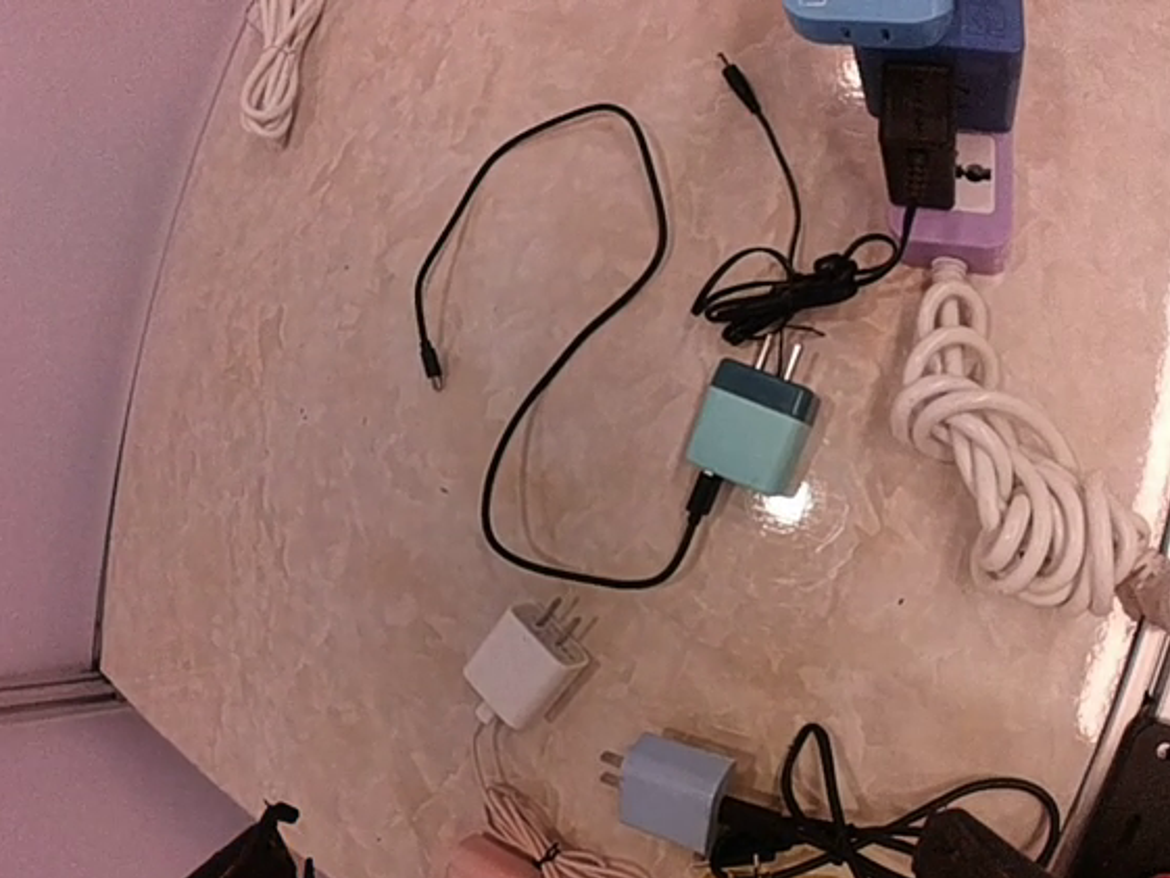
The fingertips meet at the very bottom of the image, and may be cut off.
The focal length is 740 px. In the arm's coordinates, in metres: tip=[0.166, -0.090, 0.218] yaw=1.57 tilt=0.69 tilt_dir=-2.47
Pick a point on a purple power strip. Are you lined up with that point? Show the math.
Purple power strip: at (972, 234)
Where the gripper would land if it went straight down: (842, 652)
Gap right in the picture ≈ 0.064 m
Gap up in the picture ≈ 0.156 m
Picture right, in the arm's axes = (cos(yaw), sin(yaw)) = (cos(1.57), sin(1.57)) = (0.001, 1.000)
Picture up, in the arm's axes = (-sin(yaw), cos(yaw)) = (-1.000, 0.001)
Move = gap right × picture right + gap up × picture up = 0.064 × (0.001, 1.000) + 0.156 × (-1.000, 0.001) = (-0.156, 0.064) m
Target = tip + move = (0.166, -0.090) + (-0.156, 0.064) = (0.010, -0.026) m
Length of the move = √((-0.156)² + 0.064²) = 0.169 m
Lined up (within 0.02 m)? 0.169 ≥ 0.02, so no
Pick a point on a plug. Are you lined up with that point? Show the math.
Plug: at (532, 655)
Where the gripper would land if it went straight down: (842, 652)
Gap right in the picture ≈ -0.131 m
Gap up in the picture ≈ -0.002 m
Picture right, in the arm's axes = (cos(yaw), sin(yaw)) = (cos(1.57), sin(1.57)) = (0.001, 1.000)
Picture up, in the arm's axes = (-sin(yaw), cos(yaw)) = (-1.000, 0.001)
Move = gap right × picture right + gap up × picture up = -0.131 × (0.001, 1.000) + (-0.002) × (-1.000, 0.001) = (0.002, -0.131) m
Target = tip + move = (0.166, -0.090) + (0.002, -0.131) = (0.168, -0.221) m
Length of the move = √(0.002² + (-0.131)²) = 0.131 m
Lined up (within 0.02 m)? 0.131 ≥ 0.02, so no
